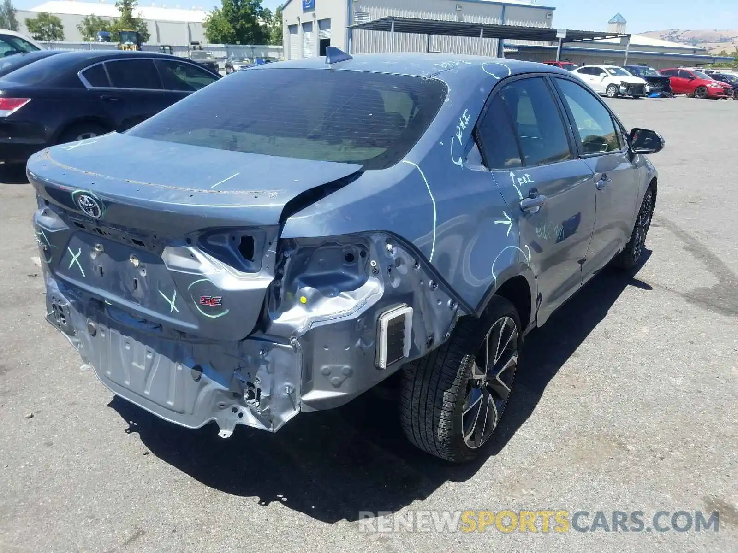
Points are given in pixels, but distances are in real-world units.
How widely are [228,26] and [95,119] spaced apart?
201 feet

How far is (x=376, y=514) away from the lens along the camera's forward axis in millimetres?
2510

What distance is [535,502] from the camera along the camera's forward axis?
102 inches

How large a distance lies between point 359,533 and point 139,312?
1.21 m

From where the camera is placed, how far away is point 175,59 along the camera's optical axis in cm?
883

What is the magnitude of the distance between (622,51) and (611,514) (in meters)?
54.8

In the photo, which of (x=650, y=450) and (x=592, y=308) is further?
(x=592, y=308)

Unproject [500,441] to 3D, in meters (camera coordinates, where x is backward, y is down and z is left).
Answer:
(-3.03, 0.82, -0.65)

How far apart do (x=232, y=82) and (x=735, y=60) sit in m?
70.0

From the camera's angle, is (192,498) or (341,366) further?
(192,498)

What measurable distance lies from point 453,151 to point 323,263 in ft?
2.75

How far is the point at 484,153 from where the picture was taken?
2.69 meters

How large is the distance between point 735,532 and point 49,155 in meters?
3.24

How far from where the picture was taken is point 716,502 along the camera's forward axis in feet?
8.61

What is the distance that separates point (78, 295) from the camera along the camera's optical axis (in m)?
2.53

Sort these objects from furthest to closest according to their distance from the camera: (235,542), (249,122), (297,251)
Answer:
(249,122)
(235,542)
(297,251)

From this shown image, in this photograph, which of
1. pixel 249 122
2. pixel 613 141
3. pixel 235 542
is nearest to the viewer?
pixel 235 542

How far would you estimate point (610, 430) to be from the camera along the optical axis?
311 cm

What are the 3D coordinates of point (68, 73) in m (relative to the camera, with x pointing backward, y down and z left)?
(-7.68, -2.56, 3.79)

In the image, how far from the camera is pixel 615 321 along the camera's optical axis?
4.45 meters

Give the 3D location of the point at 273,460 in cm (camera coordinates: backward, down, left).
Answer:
(-280, 84, 44)

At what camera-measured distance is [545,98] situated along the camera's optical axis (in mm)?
3428

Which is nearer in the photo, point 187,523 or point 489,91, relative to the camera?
point 187,523
